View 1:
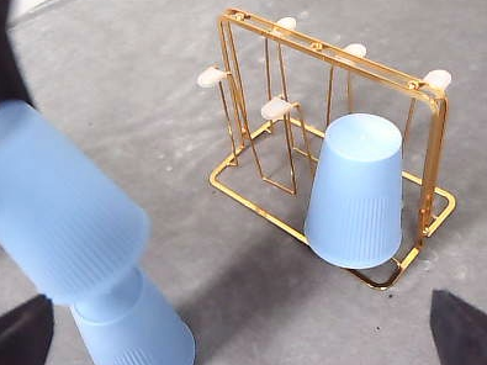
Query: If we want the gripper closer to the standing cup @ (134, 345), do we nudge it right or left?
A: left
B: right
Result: A
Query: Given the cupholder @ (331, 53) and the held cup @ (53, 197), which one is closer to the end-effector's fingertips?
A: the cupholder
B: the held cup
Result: B
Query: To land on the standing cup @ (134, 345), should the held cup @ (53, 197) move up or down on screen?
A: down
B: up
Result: A
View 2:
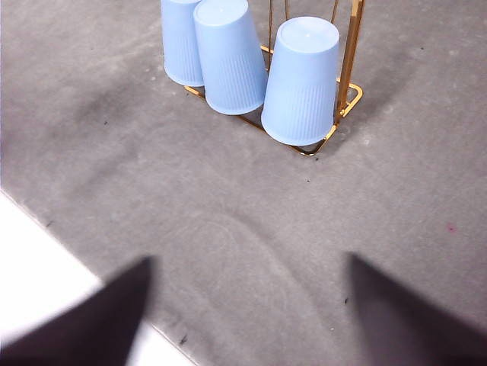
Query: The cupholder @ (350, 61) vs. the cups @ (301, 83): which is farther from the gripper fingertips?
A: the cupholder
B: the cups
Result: A
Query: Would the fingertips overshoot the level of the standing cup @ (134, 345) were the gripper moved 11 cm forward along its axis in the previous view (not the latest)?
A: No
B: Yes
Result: A
